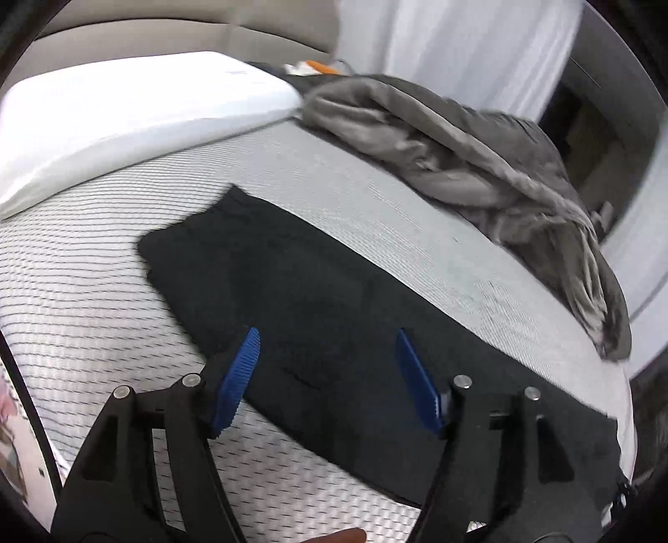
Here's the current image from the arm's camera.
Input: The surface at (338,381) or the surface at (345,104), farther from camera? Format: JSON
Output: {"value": "surface at (345,104)"}
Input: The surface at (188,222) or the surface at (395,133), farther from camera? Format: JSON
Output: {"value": "surface at (395,133)"}
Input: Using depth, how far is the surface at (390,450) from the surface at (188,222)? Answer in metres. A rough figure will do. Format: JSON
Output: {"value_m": 0.31}
